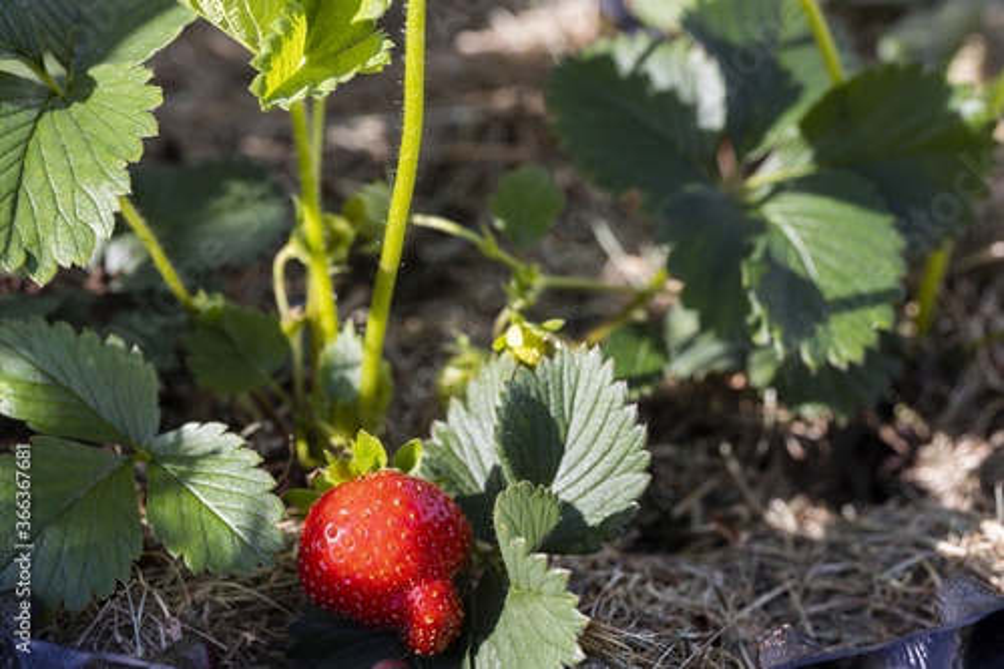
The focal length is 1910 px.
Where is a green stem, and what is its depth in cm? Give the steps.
Location: (314, 234)
Endpoints: (302, 103), (316, 356)
Apparent size = sqrt((316 - 302)**2 + (356 - 103)**2) = 253 px
Physical size ~ 5.9 cm
Distance = focal length * physical size / apparent size = 1910 * 5.9 / 253 = 44.5 cm
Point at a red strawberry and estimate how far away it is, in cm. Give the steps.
Location: (388, 557)
Endpoints: (326, 493), (458, 633)
Apparent size = sqrt((458 - 326)**2 + (633 - 493)**2) = 192 px
Physical size ~ 3.9 cm
Distance = focal length * physical size / apparent size = 1910 * 3.9 / 192 = 38.8 cm
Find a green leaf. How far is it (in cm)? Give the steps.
Location: (575, 444)
Endpoints: (547, 360), (605, 541)
Apparent size = sqrt((605 - 547)**2 + (541 - 360)**2) = 190 px
Physical size ~ 4.1 cm
Distance = focal length * physical size / apparent size = 1910 * 4.1 / 190 = 41.2 cm
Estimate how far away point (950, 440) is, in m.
0.52
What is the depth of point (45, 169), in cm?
40.4
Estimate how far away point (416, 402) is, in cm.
51.0
